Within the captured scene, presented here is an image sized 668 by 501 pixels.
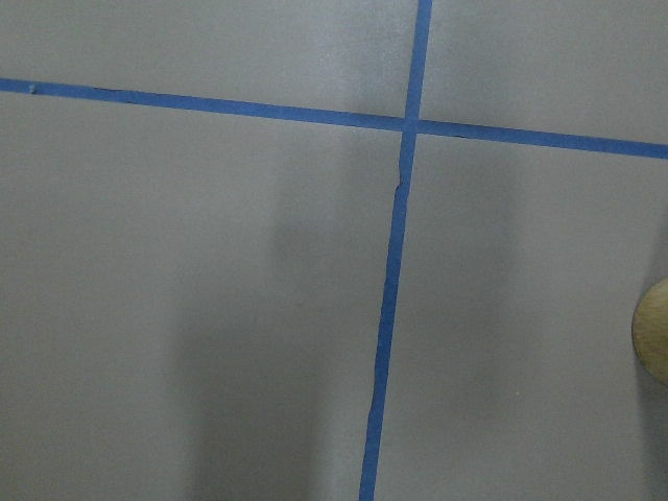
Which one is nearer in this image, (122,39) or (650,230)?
(650,230)

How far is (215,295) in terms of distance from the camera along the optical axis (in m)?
0.35

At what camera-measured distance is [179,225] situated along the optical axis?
1.159ft

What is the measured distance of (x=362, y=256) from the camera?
344 mm

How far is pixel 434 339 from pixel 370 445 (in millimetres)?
86

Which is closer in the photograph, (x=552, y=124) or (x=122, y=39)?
(x=552, y=124)

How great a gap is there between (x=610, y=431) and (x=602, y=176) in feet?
0.57

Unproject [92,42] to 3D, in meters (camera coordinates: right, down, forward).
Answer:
(-0.186, -0.158, 0.368)

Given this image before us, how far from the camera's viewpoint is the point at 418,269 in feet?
1.12

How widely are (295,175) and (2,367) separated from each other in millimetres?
257

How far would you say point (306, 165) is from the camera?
1.153 feet

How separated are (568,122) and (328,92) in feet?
0.57

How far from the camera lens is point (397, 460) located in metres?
0.33

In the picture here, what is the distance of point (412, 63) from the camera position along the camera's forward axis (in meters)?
0.35

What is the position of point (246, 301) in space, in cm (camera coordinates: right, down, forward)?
(-6.3, 3.7, 34.6)

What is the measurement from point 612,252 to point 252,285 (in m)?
0.25

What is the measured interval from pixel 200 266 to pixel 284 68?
0.521 ft

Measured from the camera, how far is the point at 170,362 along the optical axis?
1.135ft

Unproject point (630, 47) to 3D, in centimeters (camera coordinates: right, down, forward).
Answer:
(21.2, -14.4, 34.4)

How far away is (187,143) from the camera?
357 mm

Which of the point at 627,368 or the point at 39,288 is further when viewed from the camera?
the point at 39,288
